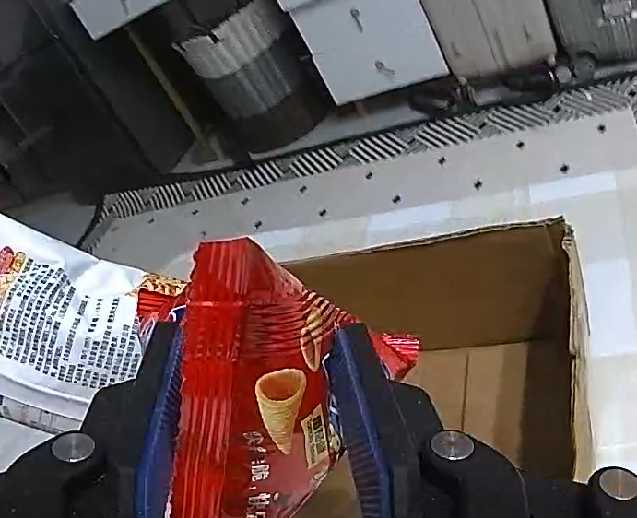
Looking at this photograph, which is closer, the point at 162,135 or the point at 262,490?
the point at 262,490

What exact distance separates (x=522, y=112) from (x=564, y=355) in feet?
4.675

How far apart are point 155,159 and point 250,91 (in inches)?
22.55

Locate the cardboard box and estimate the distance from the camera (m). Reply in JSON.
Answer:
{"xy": [501, 301], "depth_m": 0.367}

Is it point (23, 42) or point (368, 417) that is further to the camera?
point (23, 42)

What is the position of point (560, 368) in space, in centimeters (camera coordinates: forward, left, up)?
(36.3, -16.8, -7.8)

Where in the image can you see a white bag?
[49,329]

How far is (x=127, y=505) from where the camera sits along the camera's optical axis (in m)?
0.068

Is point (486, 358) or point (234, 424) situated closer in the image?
point (234, 424)

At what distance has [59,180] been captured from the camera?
8.525 feet

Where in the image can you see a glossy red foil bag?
[261,394]

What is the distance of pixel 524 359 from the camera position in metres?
0.382

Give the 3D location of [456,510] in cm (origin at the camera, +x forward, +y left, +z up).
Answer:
(6.8, -1.9, -3.3)

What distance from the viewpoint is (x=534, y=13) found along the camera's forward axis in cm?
155.2

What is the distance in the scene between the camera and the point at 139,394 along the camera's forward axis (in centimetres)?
8.8

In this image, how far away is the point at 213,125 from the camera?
2.328 meters

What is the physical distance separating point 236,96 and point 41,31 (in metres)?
0.849

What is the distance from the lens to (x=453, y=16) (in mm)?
1635

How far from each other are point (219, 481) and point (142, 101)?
2.316 meters

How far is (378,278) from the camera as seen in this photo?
15.16 inches
